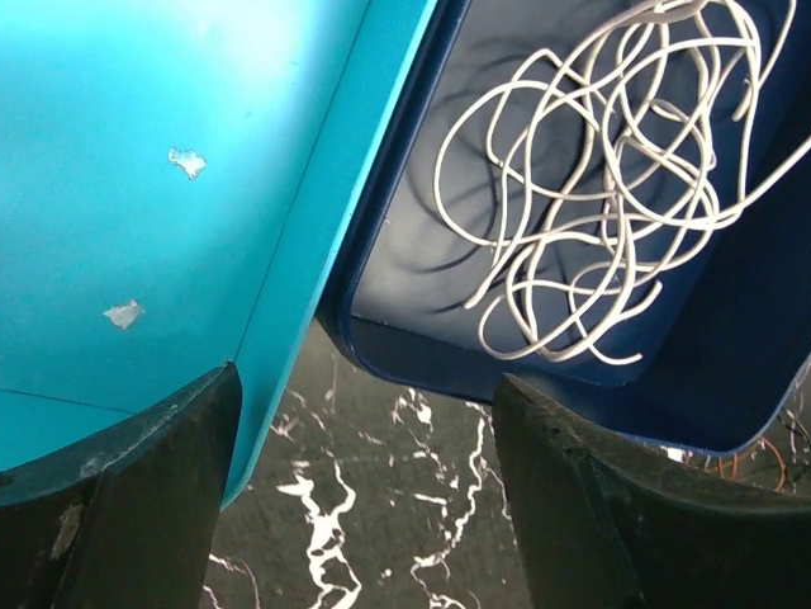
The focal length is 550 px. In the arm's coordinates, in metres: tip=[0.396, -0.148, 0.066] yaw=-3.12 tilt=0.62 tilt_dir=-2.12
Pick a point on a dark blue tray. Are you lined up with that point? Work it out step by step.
Dark blue tray: at (755, 317)
Where the gripper would land, going straight down: (326, 329)
Error right in the picture ≈ 0.181 m
Error up in the picture ≈ -0.014 m (as if seen from straight overhead; perspective puts the point's pixel above the landing spot)
Picture right, in the arm's axes = (cos(yaw), sin(yaw)) = (cos(-3.12), sin(-3.12)) = (-1.000, -0.022)
Picture up, in the arm's axes = (-sin(yaw), cos(yaw)) = (0.022, -1.000)
Move = error right × picture right + error up × picture up = 0.181 × (-1.000, -0.022) + (-0.014) × (0.022, -1.000) = (-0.181, 0.010) m
Goal = tip + move = (0.396, -0.148) + (-0.181, 0.010) = (0.215, -0.138) m
Distance to move = √((-0.181)² + 0.010²) = 0.181 m
Lined up (within 0.02 m)? 0.181 ≥ 0.02, so no
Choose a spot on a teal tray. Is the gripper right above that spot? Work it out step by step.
Teal tray: at (71, 190)
Where the gripper would land, going straight down: (326, 329)
Error right in the picture ≈ -0.068 m
Error up in the picture ≈ 0.047 m
Picture right, in the arm's axes = (cos(yaw), sin(yaw)) = (cos(-3.12), sin(-3.12)) = (-1.000, -0.022)
Picture up, in the arm's axes = (-sin(yaw), cos(yaw)) = (0.022, -1.000)
Move = error right × picture right + error up × picture up = -0.068 × (-1.000, -0.022) + 0.047 × (0.022, -1.000) = (0.069, -0.046) m
Goal = tip + move = (0.396, -0.148) + (0.069, -0.046) = (0.465, -0.194) m
Distance to move = √(0.069² + (-0.046)²) = 0.083 m
Lined up (within 0.02 m)? 0.083 ≥ 0.02, so no
